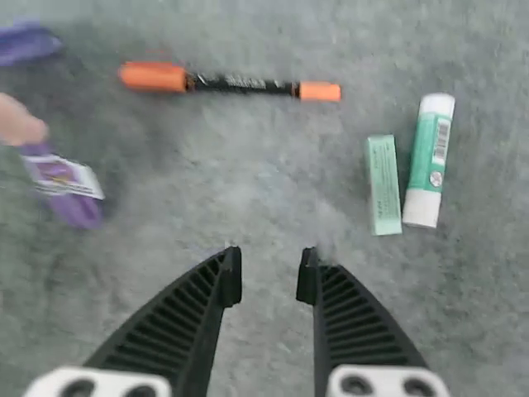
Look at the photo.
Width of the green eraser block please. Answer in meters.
0.02 m
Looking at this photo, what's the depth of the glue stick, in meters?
0.23 m
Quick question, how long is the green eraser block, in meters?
0.06 m
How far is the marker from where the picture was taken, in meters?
0.26 m
